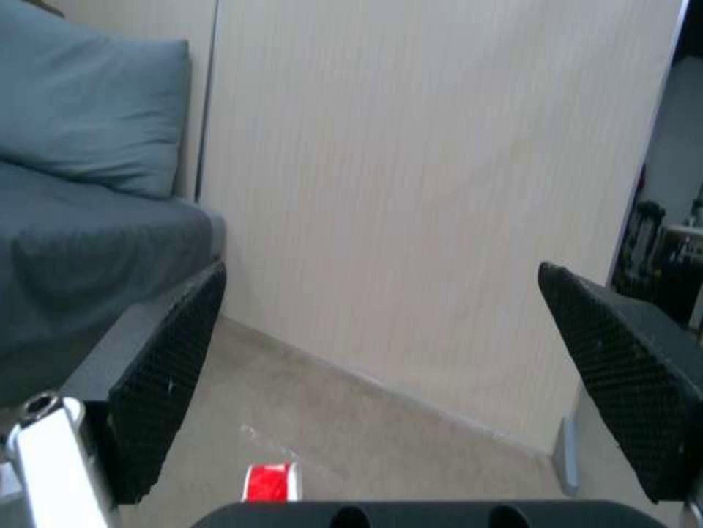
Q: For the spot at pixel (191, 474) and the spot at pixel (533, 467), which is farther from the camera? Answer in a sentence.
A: Depth comparison of the spot at pixel (191, 474) and the spot at pixel (533, 467): the farther is the spot at pixel (533, 467).
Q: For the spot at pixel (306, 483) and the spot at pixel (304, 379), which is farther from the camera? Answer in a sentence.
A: Depth comparison of the spot at pixel (306, 483) and the spot at pixel (304, 379): the farther is the spot at pixel (304, 379).
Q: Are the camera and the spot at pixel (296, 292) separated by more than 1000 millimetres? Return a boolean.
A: True
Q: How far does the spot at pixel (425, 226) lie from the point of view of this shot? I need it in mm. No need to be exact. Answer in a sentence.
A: The spot at pixel (425, 226) appears at a camera distance of 1107 millimetres.
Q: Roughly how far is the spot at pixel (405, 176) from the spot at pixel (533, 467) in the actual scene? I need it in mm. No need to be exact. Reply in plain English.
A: Straight-line distance, the spot at pixel (405, 176) to the spot at pixel (533, 467): 750 millimetres.
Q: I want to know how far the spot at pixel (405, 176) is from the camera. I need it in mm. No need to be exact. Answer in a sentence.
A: The spot at pixel (405, 176) is at a depth of 1103 millimetres.
